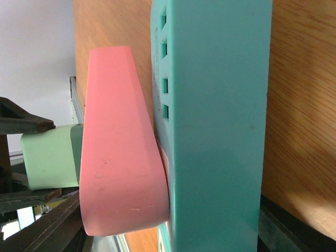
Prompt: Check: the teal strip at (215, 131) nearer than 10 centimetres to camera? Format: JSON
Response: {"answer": true}

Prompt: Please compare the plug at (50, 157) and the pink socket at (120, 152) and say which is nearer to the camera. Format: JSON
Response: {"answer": "pink socket"}

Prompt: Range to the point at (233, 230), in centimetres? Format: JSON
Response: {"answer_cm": 6.8}

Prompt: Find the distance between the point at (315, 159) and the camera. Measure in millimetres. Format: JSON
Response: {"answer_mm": 71}

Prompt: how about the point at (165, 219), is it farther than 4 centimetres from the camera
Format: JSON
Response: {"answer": true}

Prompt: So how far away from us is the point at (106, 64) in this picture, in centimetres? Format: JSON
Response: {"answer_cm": 12.8}

